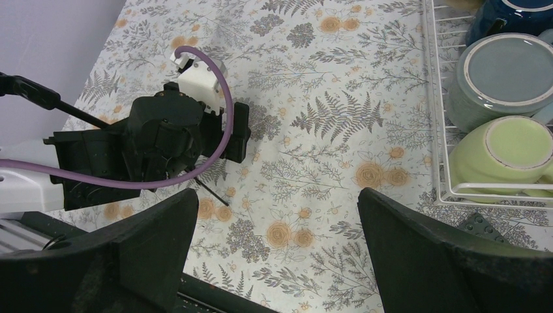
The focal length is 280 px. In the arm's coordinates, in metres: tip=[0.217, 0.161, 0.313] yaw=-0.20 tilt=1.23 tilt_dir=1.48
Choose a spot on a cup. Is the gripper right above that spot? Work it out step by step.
Cup: pixel (501, 154)
Going straight down, the gripper lands at: (341, 237)
Gap right in the picture ≈ 0.172 m
Gap up in the picture ≈ 0.060 m
Picture right, in the arm's axes = (cos(yaw), sin(yaw)) = (cos(-0.20), sin(-0.20)) = (0.980, -0.199)
Picture up, in the arm's axes = (-sin(yaw), cos(yaw)) = (0.199, 0.980)
Move = gap right × picture right + gap up × picture up = 0.172 × (0.980, -0.199) + 0.060 × (0.199, 0.980) = (0.180, 0.025) m
Goal = tip + move = (0.217, 0.161) + (0.180, 0.025) = (0.397, 0.186) m
Distance to move = √(0.180² + 0.025²) = 0.182 m
Lined up (within 0.02 m)? 0.182 ≥ 0.02, so no
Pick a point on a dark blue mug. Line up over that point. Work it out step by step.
Dark blue mug: pixel (503, 15)
Going straight down, the gripper lands at: (341, 237)
Gap right in the picture ≈ 0.224 m
Gap up in the picture ≈ 0.242 m
Picture right, in the arm's axes = (cos(yaw), sin(yaw)) = (cos(-0.20), sin(-0.20)) = (0.980, -0.199)
Picture up, in the arm's axes = (-sin(yaw), cos(yaw)) = (0.199, 0.980)
Move = gap right × picture right + gap up × picture up = 0.224 × (0.980, -0.199) + 0.242 × (0.199, 0.980) = (0.268, 0.193) m
Goal = tip + move = (0.217, 0.161) + (0.268, 0.193) = (0.485, 0.354) m
Distance to move = √(0.268² + 0.193²) = 0.330 m
Already lined up (within 0.02 m)? 0.330 ≥ 0.02, so no
